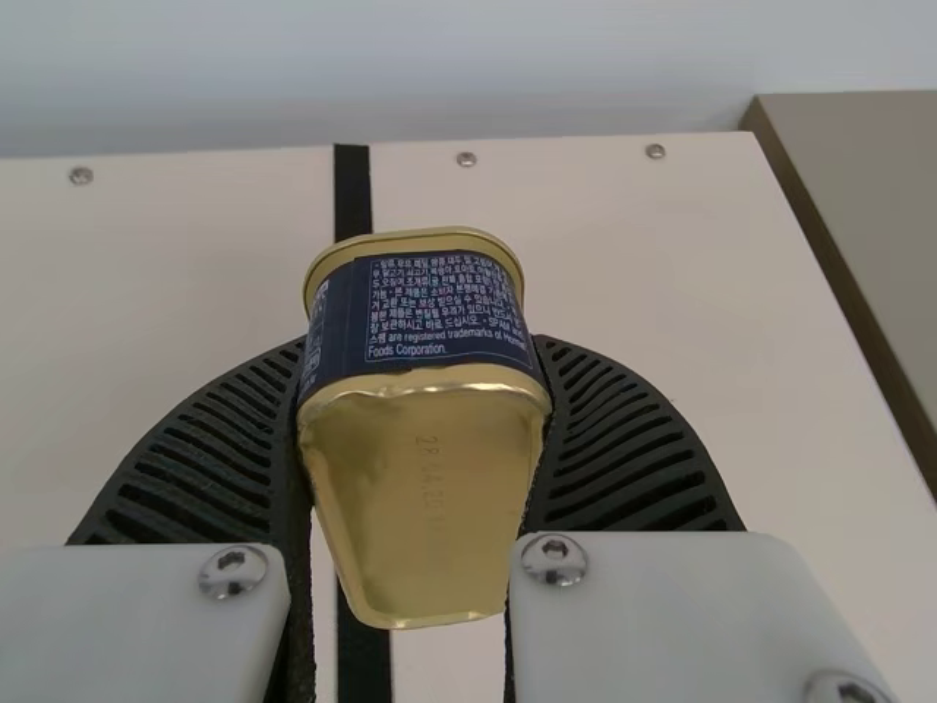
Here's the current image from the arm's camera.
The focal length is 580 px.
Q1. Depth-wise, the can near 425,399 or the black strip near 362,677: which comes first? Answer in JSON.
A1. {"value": "can"}

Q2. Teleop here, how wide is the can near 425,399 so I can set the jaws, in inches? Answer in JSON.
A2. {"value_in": 1.6}

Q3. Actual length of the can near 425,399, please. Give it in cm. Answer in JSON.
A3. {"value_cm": 8.4}

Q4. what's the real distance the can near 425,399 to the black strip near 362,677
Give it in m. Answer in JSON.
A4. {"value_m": 0.209}

